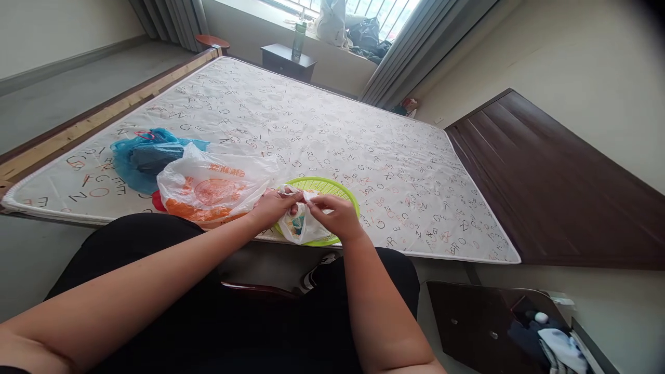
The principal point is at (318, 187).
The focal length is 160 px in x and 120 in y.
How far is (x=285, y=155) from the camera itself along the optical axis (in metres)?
0.790

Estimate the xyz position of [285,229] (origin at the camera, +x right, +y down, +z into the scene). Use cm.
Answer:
(-6.9, 11.7, 33.6)

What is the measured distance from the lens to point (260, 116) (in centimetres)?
89.6

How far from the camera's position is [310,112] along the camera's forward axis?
1053 mm

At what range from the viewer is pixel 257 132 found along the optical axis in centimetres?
81.8

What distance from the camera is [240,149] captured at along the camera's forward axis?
72.2cm

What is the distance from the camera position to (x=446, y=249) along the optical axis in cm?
77.3

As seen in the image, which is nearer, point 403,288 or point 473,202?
point 403,288

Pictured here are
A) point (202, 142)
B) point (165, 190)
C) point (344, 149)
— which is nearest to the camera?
point (165, 190)

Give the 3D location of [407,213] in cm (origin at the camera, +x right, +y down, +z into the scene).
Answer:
(45.3, 17.9, 83.1)

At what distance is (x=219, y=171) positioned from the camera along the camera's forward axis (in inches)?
22.29

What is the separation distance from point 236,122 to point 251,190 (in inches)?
22.28

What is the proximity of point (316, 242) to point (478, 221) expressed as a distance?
1174mm

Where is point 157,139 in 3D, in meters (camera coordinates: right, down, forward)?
(-0.548, -0.215, 0.546)

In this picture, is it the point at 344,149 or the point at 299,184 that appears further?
the point at 344,149

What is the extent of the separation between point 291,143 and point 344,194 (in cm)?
53.2

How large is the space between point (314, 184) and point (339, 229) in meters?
0.243

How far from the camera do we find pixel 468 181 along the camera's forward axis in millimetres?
1223

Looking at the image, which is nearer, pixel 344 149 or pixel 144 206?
pixel 144 206

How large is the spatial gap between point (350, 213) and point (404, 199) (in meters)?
0.704

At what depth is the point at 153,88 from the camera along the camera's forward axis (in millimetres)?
698

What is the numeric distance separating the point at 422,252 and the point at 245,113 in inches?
49.93

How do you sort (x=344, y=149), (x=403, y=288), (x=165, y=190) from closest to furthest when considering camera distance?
1. (x=403, y=288)
2. (x=165, y=190)
3. (x=344, y=149)
